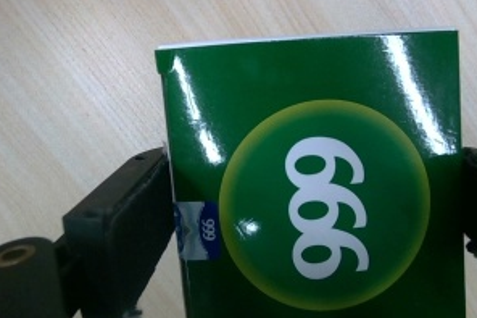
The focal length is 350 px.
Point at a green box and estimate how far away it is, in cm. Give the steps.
Location: (315, 120)
Edge pixels: (175, 189), (458, 181)
Span in the image = √((458 − 175)² + (189 − 181)²) = 283 px
Real span ≈ 6.7 cm
Distance from the camera = focal length × real span / span in the image = 350 × 6.7 / 283 = 8.3 cm
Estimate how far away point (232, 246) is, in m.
0.08
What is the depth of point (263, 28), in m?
0.16
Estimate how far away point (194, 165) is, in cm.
8.1
